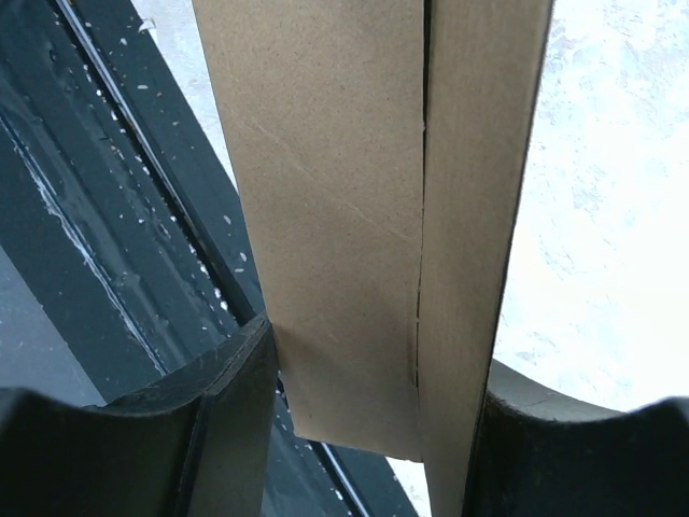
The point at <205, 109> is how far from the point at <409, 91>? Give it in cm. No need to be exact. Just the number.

19

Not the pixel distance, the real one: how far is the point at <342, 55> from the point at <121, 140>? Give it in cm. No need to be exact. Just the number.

21

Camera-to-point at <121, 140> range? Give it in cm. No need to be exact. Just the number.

25

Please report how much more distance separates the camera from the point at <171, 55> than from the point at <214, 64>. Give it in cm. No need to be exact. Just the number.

14

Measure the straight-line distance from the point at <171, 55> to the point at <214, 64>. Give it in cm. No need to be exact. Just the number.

18

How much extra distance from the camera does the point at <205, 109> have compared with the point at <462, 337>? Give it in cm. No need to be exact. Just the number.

16

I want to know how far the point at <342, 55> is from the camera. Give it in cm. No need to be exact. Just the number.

8

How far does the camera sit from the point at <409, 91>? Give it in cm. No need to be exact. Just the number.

9

